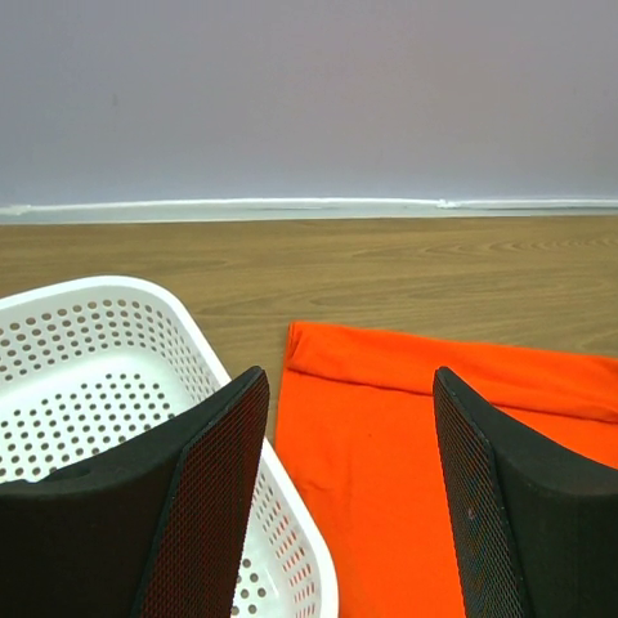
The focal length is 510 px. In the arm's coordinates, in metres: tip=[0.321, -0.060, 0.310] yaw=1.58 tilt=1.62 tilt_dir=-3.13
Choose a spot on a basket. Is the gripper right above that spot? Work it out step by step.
Basket: at (70, 367)
Going straight down, the gripper lands at: (300, 593)
Error right in the image ≈ -0.220 m
Error up in the image ≈ 0.180 m
Image right, in the arm's axes = (cos(yaw), sin(yaw)) = (cos(1.58), sin(1.58)) = (-0.009, 1.000)
Image up, in the arm's axes = (-sin(yaw), cos(yaw)) = (-1.000, -0.009)
Move = error right × image right + error up × image up = -0.220 × (-0.009, 1.000) + 0.180 × (-1.000, -0.009) = (-0.178, -0.222) m
Goal = tip + move = (0.321, -0.060) + (-0.178, -0.222) = (0.143, -0.282) m
Length of the move = √((-0.178)² + (-0.222)²) = 0.285 m
Lined up (within 0.02 m)? 0.285 ≥ 0.02, so no
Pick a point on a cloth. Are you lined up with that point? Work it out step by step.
Cloth: at (355, 443)
Going straight down, the gripper lands at: (300, 593)
Error right in the image ≈ 0.041 m
Error up in the image ≈ 0.134 m
Image right, in the arm's axes = (cos(yaw), sin(yaw)) = (cos(1.58), sin(1.58)) = (-0.009, 1.000)
Image up, in the arm's axes = (-sin(yaw), cos(yaw)) = (-1.000, -0.009)
Move = error right × image right + error up × image up = 0.041 × (-0.009, 1.000) + 0.134 × (-1.000, -0.009) = (-0.134, 0.040) m
Goal = tip + move = (0.321, -0.060) + (-0.134, 0.040) = (0.187, -0.020) m
Length of the move = √((-0.134)² + 0.040²) = 0.140 m
Lined up (within 0.02 m)? 0.140 ≥ 0.02, so no
